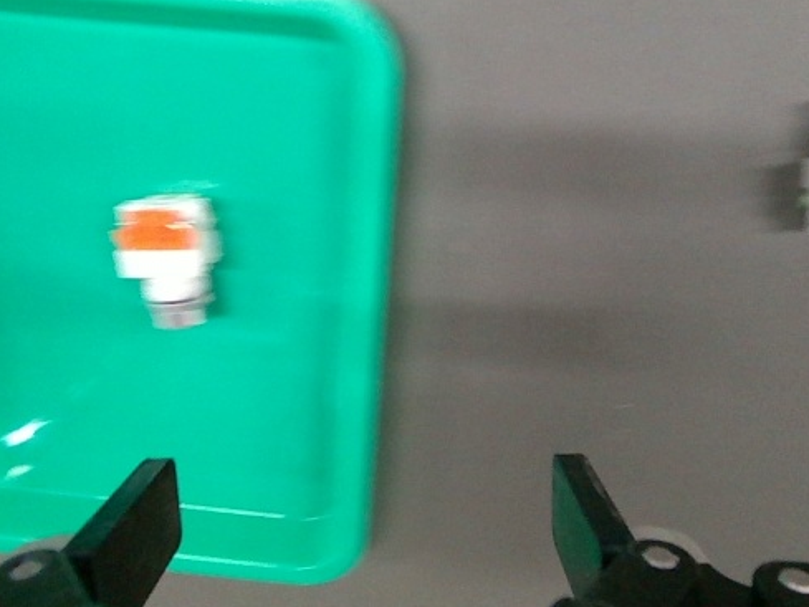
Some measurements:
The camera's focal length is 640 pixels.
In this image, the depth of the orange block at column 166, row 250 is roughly 304 millimetres.
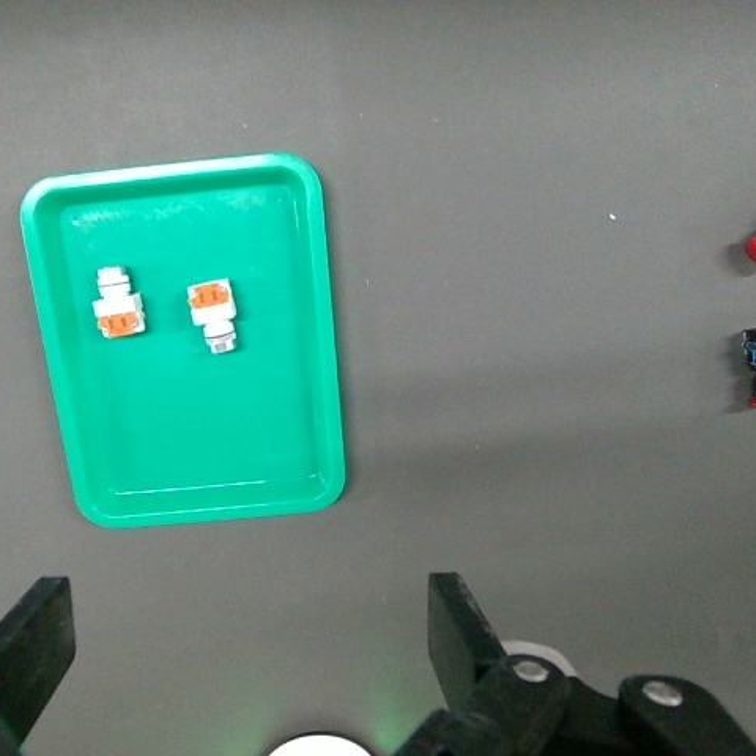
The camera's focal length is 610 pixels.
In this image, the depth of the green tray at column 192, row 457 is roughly 611 millimetres.
